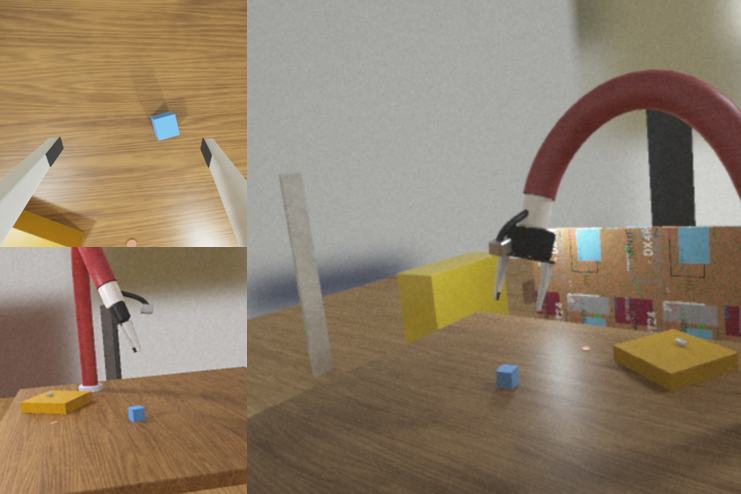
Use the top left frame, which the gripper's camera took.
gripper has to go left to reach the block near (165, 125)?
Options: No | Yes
No
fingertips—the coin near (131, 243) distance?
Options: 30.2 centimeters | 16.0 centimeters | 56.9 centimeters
30.2 centimeters
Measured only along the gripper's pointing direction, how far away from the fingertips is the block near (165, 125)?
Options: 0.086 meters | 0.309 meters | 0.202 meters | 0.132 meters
0.132 meters
